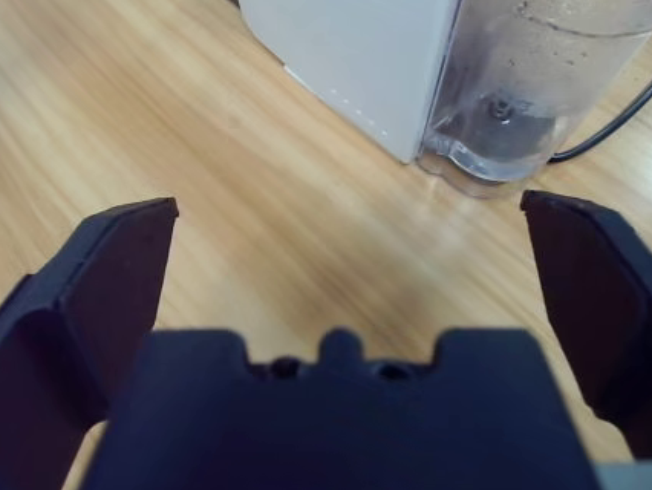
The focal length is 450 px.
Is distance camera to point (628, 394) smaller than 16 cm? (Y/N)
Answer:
Y
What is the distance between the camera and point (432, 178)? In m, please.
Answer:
0.305 m
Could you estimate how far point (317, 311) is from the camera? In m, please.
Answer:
0.277 m
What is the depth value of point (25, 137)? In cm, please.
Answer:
32.9 cm
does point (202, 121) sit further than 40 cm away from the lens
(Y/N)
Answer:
N
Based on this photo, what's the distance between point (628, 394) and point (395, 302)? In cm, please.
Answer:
19.6 cm
